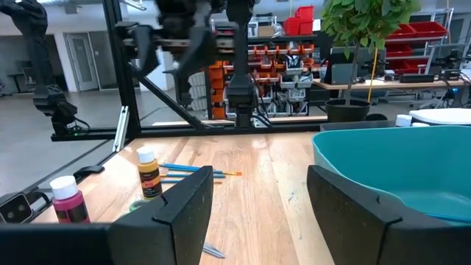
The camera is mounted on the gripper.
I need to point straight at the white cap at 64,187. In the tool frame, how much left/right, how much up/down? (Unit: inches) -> 7.7 in left, then 3.5 in down
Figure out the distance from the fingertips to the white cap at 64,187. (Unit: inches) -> 9.8 in
